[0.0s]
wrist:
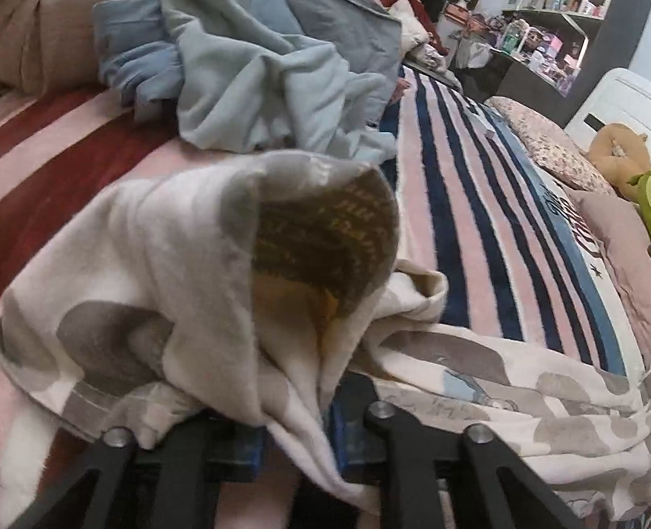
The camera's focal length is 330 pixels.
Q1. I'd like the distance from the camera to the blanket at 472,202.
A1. Around 39.9 centimeters.

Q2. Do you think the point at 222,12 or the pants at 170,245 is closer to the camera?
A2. The pants at 170,245.

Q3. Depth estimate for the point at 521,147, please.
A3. Around 83.7 centimeters.

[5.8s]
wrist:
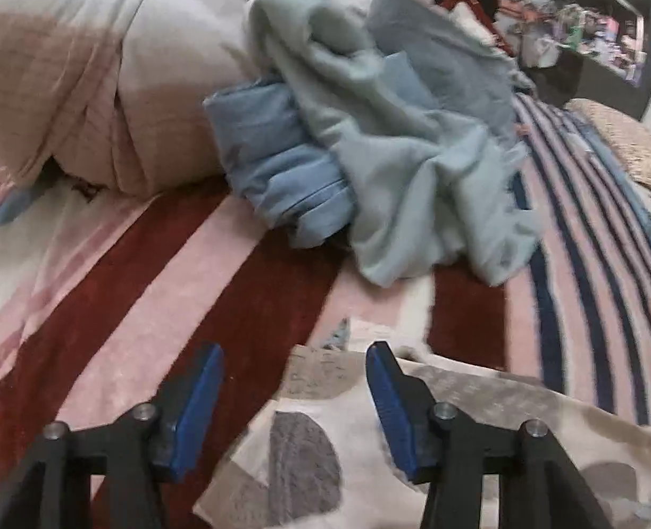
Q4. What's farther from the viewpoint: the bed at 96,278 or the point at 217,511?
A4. The bed at 96,278.

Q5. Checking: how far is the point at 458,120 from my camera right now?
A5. Around 28.4 centimeters.

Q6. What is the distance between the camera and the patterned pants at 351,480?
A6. Around 14.5 centimeters.

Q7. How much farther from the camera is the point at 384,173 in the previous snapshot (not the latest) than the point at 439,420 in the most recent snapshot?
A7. 28.1 centimeters.

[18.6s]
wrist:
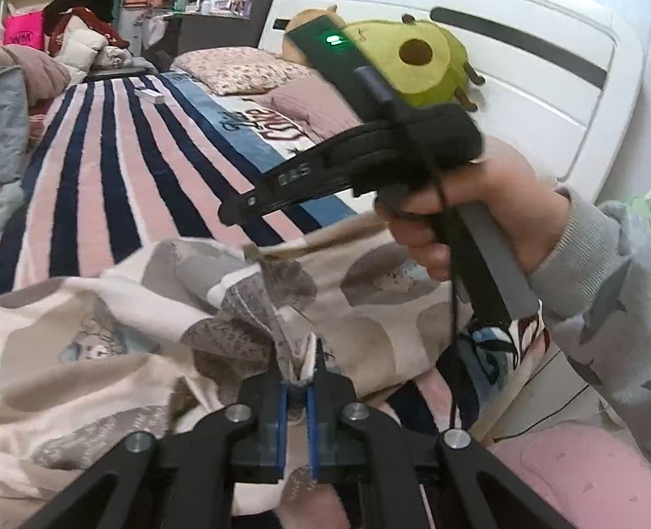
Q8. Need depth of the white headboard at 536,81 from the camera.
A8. Around 58.1 centimeters.

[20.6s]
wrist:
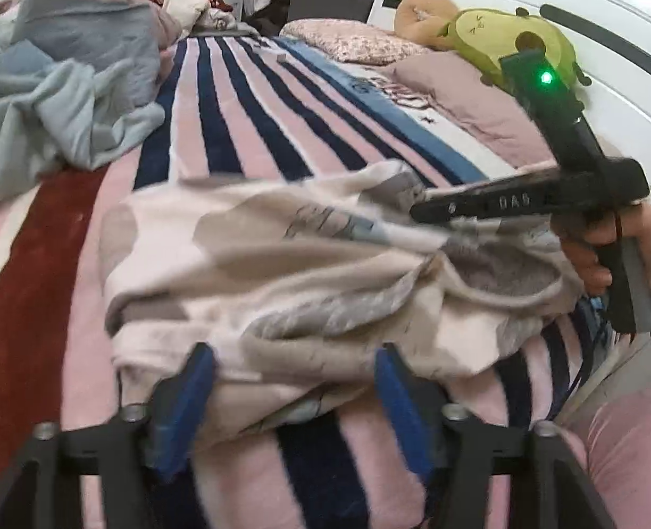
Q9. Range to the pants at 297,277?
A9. Around 15.2 centimeters.

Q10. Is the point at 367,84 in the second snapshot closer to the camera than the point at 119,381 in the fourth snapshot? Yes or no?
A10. No.

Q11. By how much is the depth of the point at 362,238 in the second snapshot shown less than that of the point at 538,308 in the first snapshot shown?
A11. 5.2 centimeters.

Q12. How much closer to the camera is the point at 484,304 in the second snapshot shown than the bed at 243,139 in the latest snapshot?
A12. 9.3 centimeters.

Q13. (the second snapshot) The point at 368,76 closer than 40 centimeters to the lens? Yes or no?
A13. Yes.

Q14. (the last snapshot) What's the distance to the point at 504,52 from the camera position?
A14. Around 59.3 centimeters.

